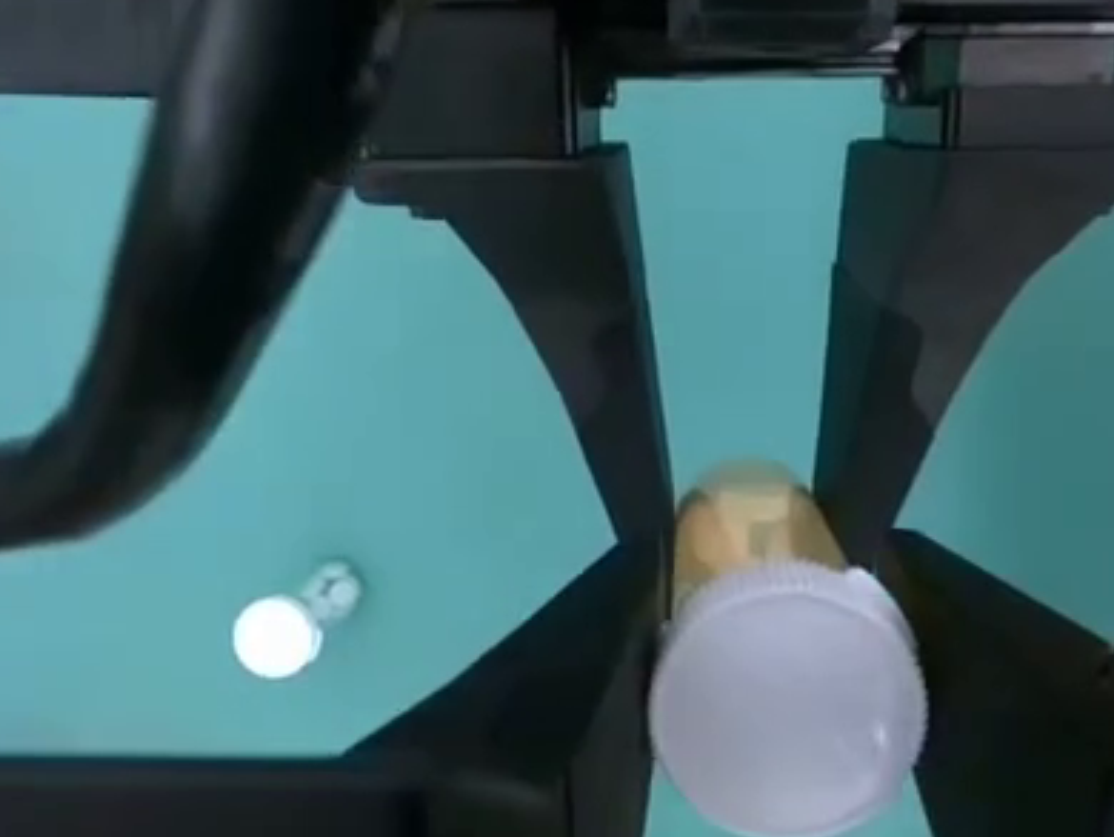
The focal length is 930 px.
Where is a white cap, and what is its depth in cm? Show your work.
Position in the image: (784, 692)
Edge pixels: (651, 737), (917, 670)
Apparent size = √((917 − 651)² + (737 − 670)²) = 274 px
True size ≈ 2.5 cm
Depth = focal length × true size / apparent size = 930 × 2.5 / 274 = 8.5 cm
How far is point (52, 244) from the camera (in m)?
0.35
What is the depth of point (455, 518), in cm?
36.1
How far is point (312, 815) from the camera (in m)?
0.04
